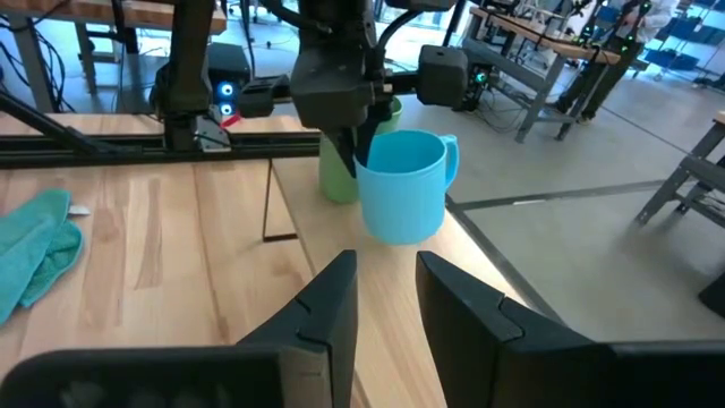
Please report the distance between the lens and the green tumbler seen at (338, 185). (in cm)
42.3 centimetres
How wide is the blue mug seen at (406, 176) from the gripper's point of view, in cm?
8.3 centimetres
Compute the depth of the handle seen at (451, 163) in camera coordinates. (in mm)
355 millimetres
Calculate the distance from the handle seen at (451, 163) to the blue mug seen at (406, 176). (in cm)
6.6 centimetres
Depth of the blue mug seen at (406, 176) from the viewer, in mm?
313 millimetres
